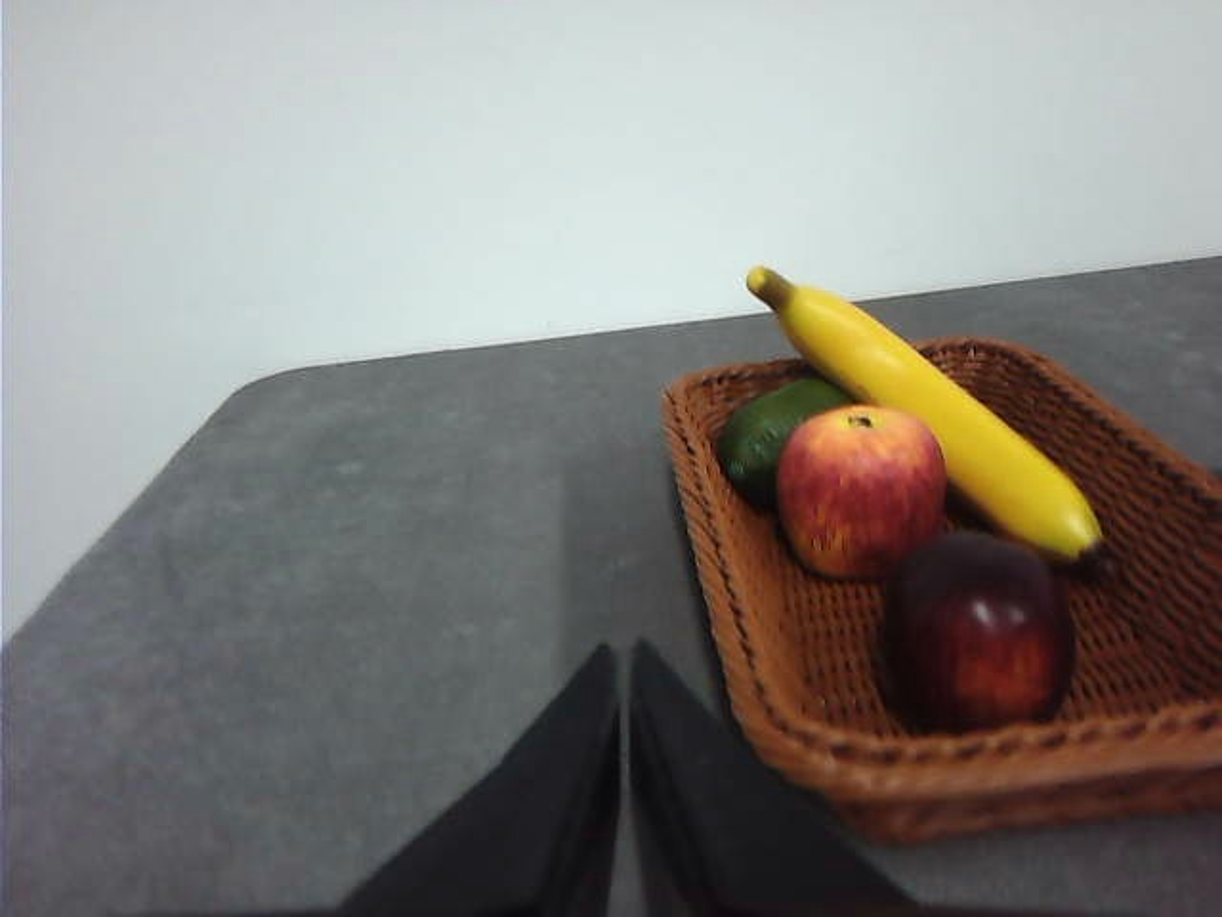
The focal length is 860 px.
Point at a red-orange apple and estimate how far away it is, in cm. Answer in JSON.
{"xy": [858, 488], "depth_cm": 34.1}
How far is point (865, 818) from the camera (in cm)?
25.0
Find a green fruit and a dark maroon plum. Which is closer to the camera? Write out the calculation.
Green fruit: pixel (774, 428), depth ≈ 40.9 cm
Dark maroon plum: pixel (976, 635), depth ≈ 27.2 cm
Depths: 27.2 < 40.9
Answer: dark maroon plum
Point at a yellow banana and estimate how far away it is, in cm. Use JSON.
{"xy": [930, 407], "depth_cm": 39.8}
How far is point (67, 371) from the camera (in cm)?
71.9
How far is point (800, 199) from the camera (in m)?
0.714
